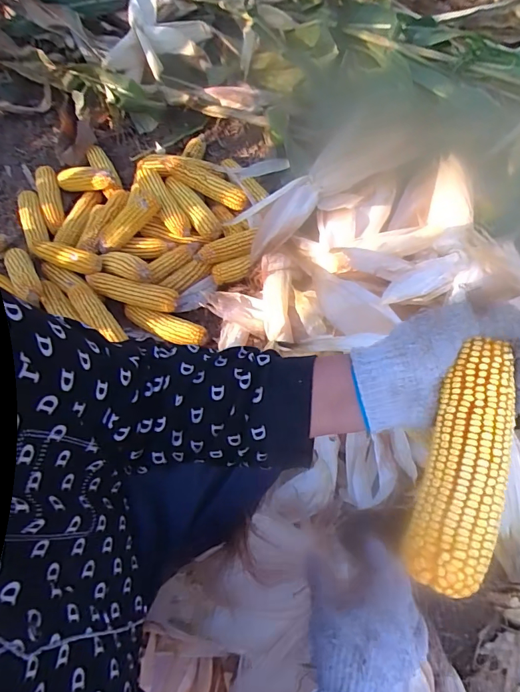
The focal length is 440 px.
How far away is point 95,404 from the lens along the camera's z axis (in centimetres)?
32.5

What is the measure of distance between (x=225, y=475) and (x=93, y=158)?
1.05 metres

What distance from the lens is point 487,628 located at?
712mm

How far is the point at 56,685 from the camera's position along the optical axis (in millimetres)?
275

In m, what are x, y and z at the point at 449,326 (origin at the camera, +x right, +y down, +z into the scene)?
(0.141, -0.015, 0.325)

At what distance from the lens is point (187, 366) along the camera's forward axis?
38.5 cm

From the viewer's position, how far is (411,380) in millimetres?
337

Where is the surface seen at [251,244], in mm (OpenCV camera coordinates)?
(-19, -228, 982)

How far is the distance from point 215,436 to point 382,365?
15.1cm

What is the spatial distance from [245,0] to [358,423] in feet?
3.99

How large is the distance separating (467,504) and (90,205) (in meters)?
1.11

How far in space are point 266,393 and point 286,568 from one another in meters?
0.26

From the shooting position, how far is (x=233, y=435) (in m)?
0.37

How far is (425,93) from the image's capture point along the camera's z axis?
1032 millimetres

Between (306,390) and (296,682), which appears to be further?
(296,682)

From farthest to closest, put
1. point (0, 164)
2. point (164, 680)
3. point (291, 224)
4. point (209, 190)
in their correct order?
point (0, 164), point (209, 190), point (291, 224), point (164, 680)

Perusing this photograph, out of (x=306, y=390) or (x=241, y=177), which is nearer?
(x=306, y=390)

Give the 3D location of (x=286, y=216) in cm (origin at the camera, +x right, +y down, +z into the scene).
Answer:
(5.7, -27.6, 92.9)

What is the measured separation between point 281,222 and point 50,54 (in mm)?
916

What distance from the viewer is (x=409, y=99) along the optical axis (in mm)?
1048

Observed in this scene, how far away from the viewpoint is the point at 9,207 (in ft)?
3.81

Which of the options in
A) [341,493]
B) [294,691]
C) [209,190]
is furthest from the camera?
[209,190]

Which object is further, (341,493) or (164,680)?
(341,493)
